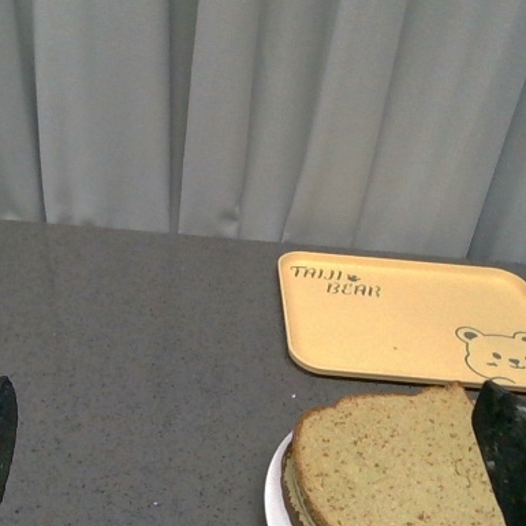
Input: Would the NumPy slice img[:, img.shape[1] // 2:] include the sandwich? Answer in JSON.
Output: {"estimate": "yes"}
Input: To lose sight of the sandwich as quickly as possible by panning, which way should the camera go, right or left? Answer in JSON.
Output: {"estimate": "left"}
